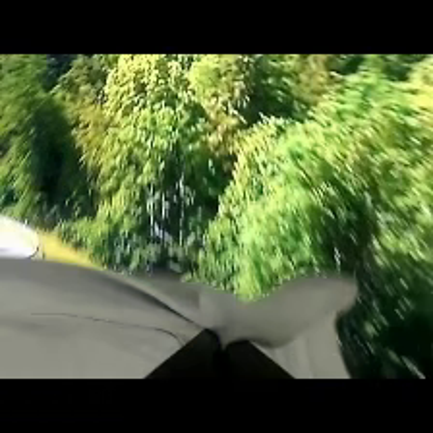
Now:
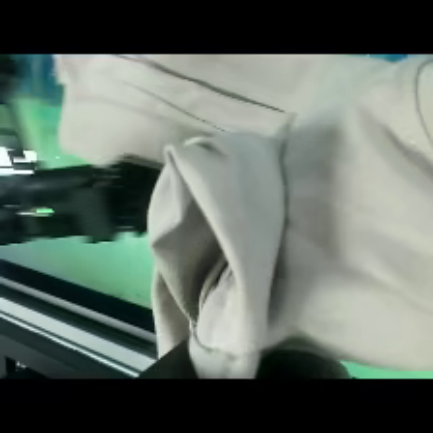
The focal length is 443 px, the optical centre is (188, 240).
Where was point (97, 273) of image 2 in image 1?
out of view
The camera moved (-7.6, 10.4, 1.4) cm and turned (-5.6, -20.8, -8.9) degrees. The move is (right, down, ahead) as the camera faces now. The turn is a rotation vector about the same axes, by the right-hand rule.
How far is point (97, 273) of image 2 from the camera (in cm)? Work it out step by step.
Same point in image 1: out of view, so can't triangulate
Estimated depth ≈ 61.7 cm
